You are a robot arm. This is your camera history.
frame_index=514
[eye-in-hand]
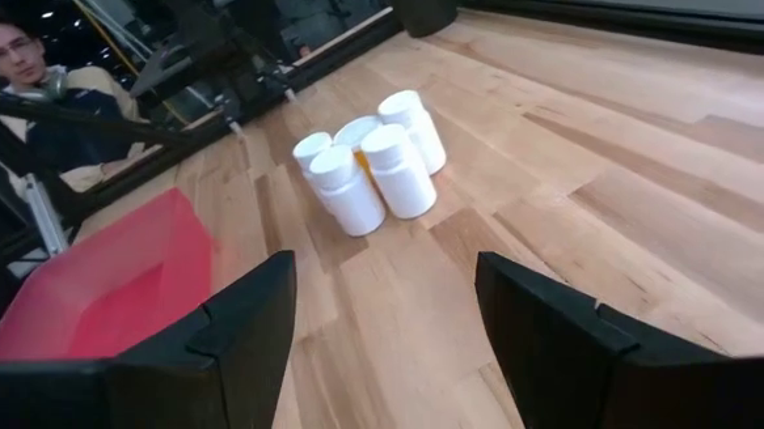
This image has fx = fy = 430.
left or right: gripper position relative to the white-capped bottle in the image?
left

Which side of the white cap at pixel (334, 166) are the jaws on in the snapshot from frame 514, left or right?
right

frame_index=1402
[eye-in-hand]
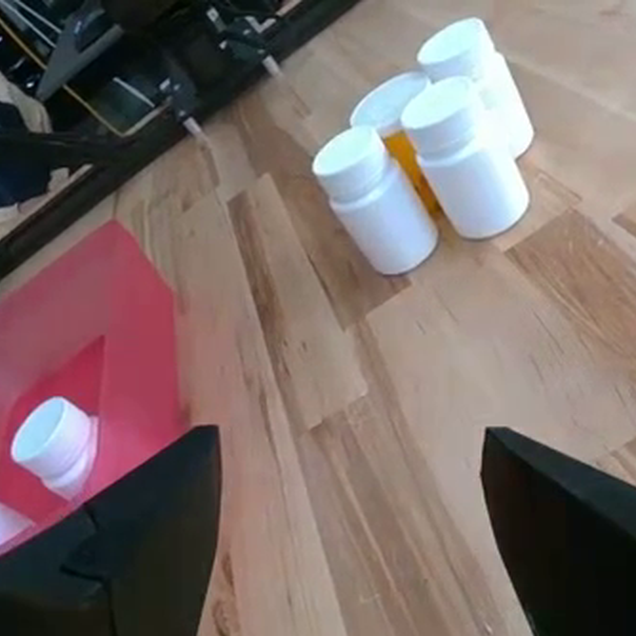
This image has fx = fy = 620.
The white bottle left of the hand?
no

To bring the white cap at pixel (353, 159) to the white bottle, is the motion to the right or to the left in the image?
right

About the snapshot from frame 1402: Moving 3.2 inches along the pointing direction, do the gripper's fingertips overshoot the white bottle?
no

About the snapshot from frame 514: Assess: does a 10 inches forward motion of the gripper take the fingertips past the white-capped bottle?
yes

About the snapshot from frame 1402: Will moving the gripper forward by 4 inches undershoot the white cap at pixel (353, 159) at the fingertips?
yes

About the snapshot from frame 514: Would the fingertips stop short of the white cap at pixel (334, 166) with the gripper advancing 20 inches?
no

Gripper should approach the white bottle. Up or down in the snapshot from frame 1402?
up

